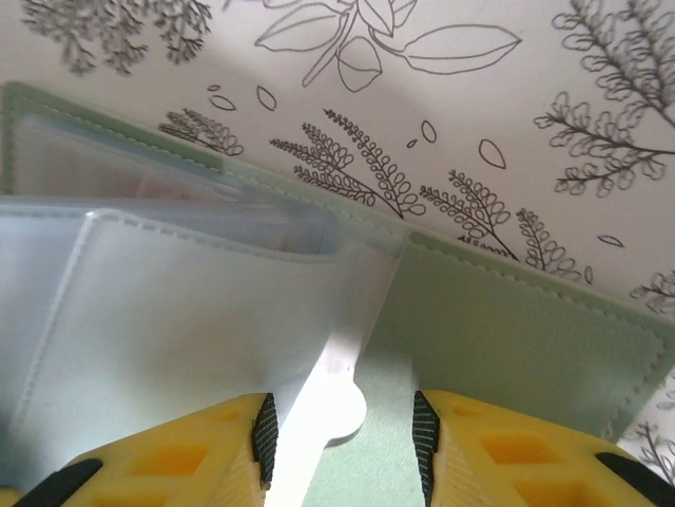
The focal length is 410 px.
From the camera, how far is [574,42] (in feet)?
0.235

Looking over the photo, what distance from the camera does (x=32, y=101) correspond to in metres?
0.099

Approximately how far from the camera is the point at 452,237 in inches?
3.46

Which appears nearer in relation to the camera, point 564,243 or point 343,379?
point 564,243

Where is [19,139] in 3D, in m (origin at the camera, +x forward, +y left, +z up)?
(0.103, 0.082, 0.029)

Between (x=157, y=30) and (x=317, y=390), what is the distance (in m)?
0.091

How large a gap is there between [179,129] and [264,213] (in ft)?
0.091

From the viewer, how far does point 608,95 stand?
2.88 inches

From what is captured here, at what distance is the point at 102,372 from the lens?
0.328ft

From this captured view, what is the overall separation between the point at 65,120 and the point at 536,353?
0.405ft

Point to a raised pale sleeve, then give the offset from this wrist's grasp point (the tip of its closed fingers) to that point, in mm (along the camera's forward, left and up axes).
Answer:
[191,318], offset (2, 36, 21)

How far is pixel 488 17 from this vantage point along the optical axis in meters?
0.073

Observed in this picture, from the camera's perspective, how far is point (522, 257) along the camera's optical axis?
86mm

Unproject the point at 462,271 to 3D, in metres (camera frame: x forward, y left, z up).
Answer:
(0.090, -0.027, -0.004)

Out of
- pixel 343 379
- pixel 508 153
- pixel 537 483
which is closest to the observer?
pixel 537 483

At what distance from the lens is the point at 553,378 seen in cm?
9.3

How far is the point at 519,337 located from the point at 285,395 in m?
0.058

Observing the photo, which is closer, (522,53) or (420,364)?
(522,53)
